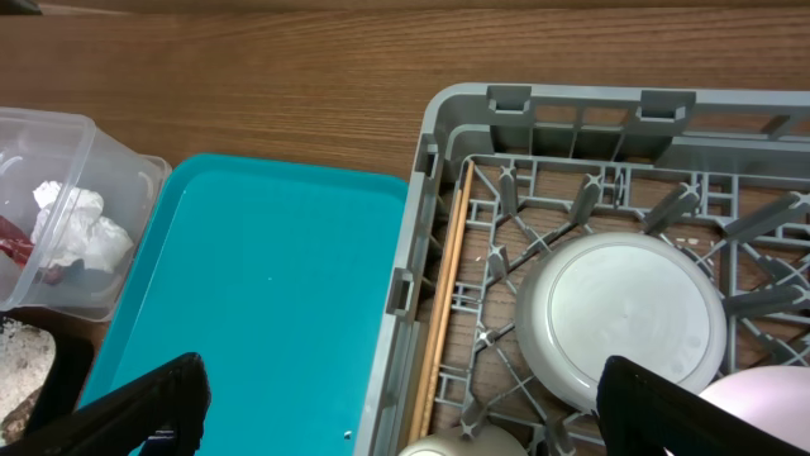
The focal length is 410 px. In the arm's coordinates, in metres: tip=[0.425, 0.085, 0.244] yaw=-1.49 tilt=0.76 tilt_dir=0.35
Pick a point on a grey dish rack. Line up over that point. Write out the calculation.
Grey dish rack: pixel (710, 141)
Going straight down, the gripper lands at: (478, 360)
Gap right in the picture ≈ 0.163 m
Gap up in the picture ≈ 0.141 m
Picture right, in the arm's axes = (cos(yaw), sin(yaw)) = (cos(-1.49), sin(-1.49)) = (0.081, -0.997)
Picture up, in the arm's axes = (-sin(yaw), cos(yaw)) = (0.997, 0.081)
Move = gap right × picture right + gap up × picture up = 0.163 × (0.081, -0.997) + 0.141 × (0.997, 0.081) = (0.154, -0.151) m
Goal = tip + move = (0.425, 0.085) + (0.154, -0.151) = (0.579, -0.066) m
Distance to move = √(0.154² + (-0.151)²) = 0.216 m
Lined up before the move (within 0.02 m)? 0.216 ≥ 0.02, so no
